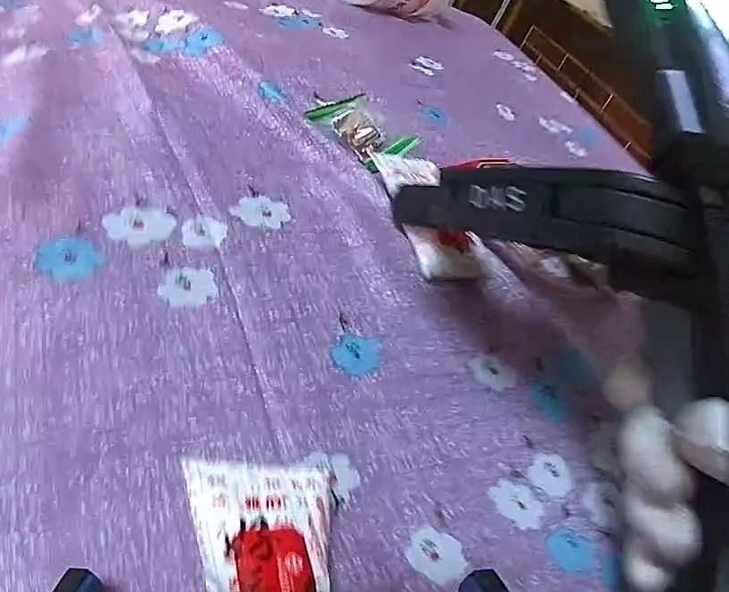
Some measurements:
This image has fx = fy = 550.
From where the camera sits, does the point at (x=0, y=488) lie nearer than the point at (x=499, y=231)? (yes/no) -> Yes.
Compare the point at (x=373, y=48) with the point at (x=208, y=540): which one is closer to the camera? -> point at (x=208, y=540)
Which is nearer in depth, the point at (x=676, y=121) or the point at (x=48, y=104)? -> point at (x=676, y=121)
How much distance separates the camera from the point at (x=513, y=48)? [metres] Number only. -> 0.651
Estimate the real-world distance between the point at (x=513, y=48) and the point at (x=208, y=540). [metres] Number only. -> 0.697
